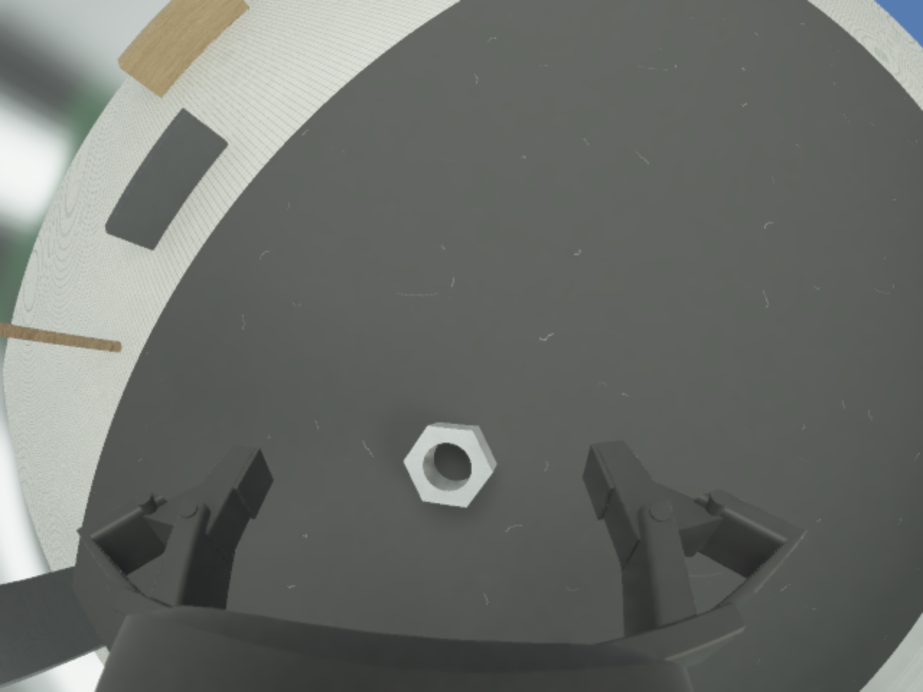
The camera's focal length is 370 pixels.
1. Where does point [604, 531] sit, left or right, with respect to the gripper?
Should be right.
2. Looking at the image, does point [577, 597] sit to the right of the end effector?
yes
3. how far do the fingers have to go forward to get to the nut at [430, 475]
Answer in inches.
1.9 inches in the pointing direction.
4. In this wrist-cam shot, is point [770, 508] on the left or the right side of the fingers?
Right for point [770, 508].
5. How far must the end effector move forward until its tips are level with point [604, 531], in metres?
Roughly 0.029 metres ahead of the tips.
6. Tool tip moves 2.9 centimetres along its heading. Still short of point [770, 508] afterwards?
no
